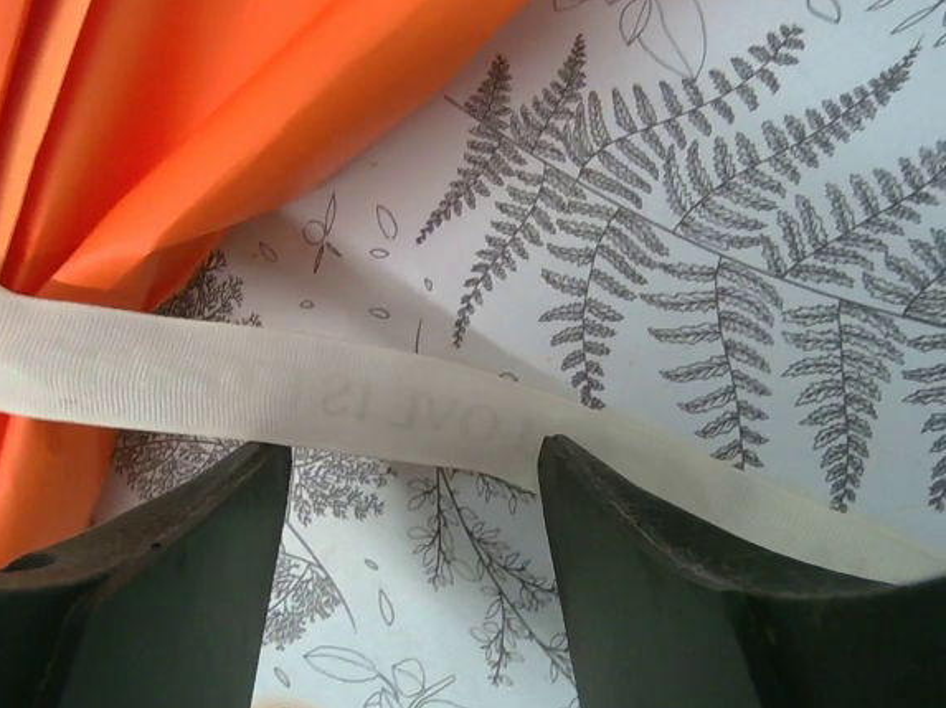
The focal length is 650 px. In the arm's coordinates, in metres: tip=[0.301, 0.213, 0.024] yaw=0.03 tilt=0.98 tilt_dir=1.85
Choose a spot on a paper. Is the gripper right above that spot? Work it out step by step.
Paper: pixel (137, 121)
Going straight down, the gripper lands at: (416, 448)
Offset right in the picture ≈ -0.054 m
Offset up in the picture ≈ 0.073 m
Picture right, in the arm's axes = (cos(yaw), sin(yaw)) = (cos(0.03), sin(0.03)) = (1.000, 0.030)
Picture up, in the arm's axes = (-sin(yaw), cos(yaw)) = (-0.030, 1.000)
Move = offset right × picture right + offset up × picture up = -0.054 × (1.000, 0.030) + 0.073 × (-0.030, 1.000) = (-0.056, 0.071) m
Goal = tip + move = (0.301, 0.213) + (-0.056, 0.071) = (0.245, 0.284) m
Distance to move = √((-0.056)² + 0.071²) = 0.090 m
Lined up (within 0.02 m)? 0.090 ≥ 0.02, so no
